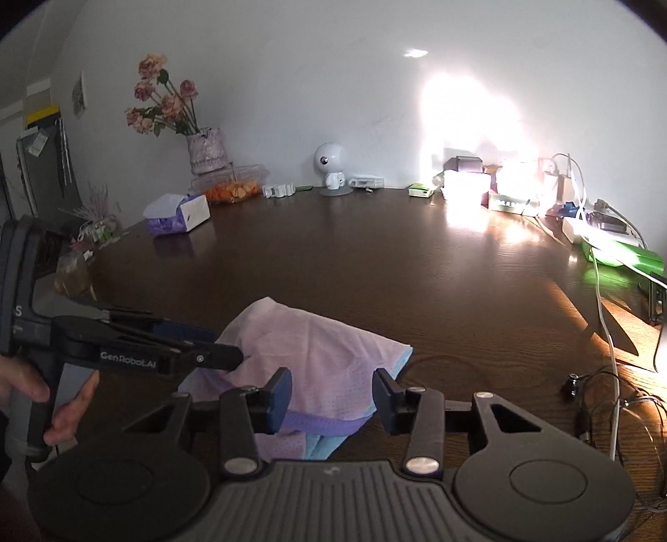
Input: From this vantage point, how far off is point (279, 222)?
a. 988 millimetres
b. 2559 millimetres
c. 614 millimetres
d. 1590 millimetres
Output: c
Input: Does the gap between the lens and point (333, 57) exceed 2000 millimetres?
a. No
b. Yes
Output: a
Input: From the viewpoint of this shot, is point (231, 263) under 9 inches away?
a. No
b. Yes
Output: a
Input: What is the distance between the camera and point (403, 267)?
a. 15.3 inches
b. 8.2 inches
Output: a
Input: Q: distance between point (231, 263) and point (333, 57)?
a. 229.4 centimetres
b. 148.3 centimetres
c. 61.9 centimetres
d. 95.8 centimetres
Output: c
